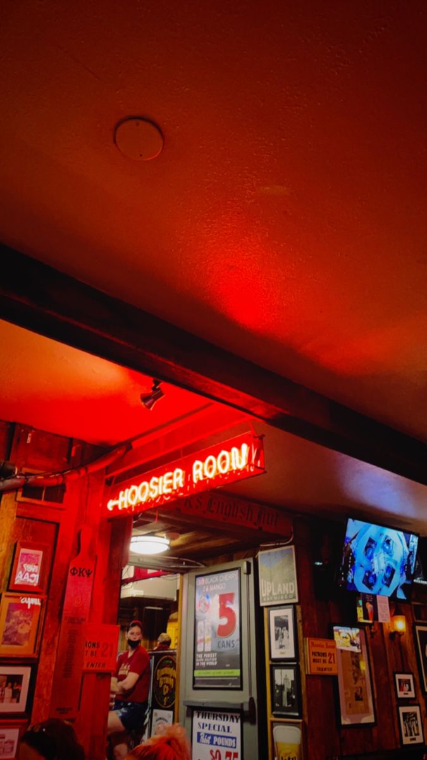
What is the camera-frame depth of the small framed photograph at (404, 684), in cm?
660.2
